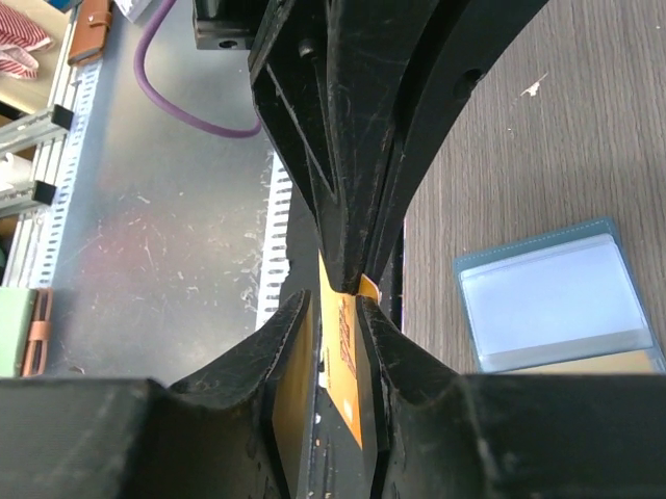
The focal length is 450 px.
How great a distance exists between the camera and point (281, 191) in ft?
1.377

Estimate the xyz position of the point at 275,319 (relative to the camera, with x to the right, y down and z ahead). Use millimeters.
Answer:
(-15, 18, 117)

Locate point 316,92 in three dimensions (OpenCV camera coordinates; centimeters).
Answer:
(-0.5, -4.9, 13.9)

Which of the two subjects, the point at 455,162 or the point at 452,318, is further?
the point at 455,162

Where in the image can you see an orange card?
[348,364]

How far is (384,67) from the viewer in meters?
0.100

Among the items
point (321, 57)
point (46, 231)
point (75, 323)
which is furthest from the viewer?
point (46, 231)

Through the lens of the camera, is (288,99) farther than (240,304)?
No

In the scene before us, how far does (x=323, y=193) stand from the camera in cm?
15.3

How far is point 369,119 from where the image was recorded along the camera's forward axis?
0.112m

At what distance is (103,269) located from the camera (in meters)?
0.525

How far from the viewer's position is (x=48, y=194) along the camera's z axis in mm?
618

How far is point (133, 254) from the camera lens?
505 millimetres

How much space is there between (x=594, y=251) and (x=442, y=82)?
0.700 ft

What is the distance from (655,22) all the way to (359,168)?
30.4 centimetres

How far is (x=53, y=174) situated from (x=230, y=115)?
0.334 m

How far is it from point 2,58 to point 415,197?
1.487 metres

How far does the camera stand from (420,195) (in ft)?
1.155
